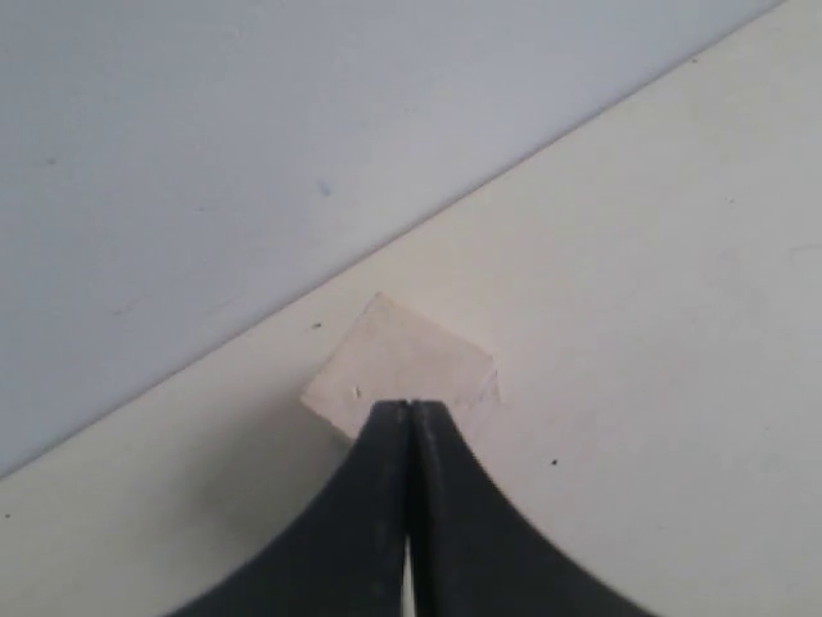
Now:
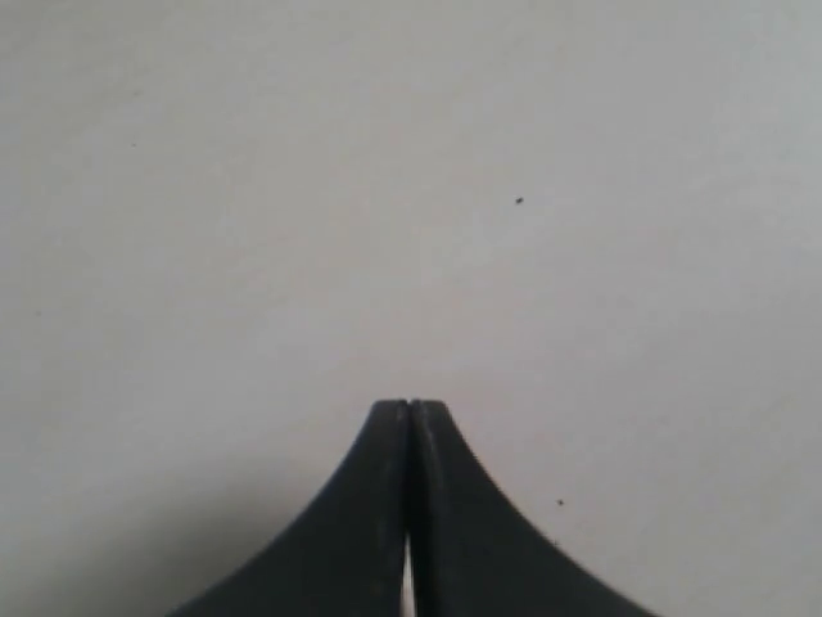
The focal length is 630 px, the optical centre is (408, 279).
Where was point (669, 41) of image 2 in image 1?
[683, 450]
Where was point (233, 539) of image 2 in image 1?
out of view
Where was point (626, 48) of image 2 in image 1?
[645, 455]
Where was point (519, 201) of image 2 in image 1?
hidden
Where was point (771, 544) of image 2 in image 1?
out of view
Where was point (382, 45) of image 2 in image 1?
hidden
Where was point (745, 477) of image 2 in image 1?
out of view
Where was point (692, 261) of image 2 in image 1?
out of view
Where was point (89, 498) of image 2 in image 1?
out of view
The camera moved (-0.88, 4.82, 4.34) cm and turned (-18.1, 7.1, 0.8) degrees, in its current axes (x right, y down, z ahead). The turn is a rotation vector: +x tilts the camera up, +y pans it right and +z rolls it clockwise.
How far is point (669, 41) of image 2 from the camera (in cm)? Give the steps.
In image 1: (683, 450)
Lens distortion: small
Corrected for the turn = (683, 450) rotated by (18.1, -7.1, -0.8) degrees = (588, 241)
Disparity in y = 241 − 41 = 200 px
Pixels from centre = 241 − 279 = -38 px
Depth = (focal length × move down − pixels from centre × move ahead) ÷ disparity = (630 × 4.82 − (-38) × 4.34) ÷ 200 = (3036.6 − (-164.92)) ÷ 200 = 3201.52 ÷ 200 = 16.0 cm
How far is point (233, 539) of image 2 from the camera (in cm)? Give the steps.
In image 1: out of view, so can't triangulate
Depth ≈ 14.5 cm
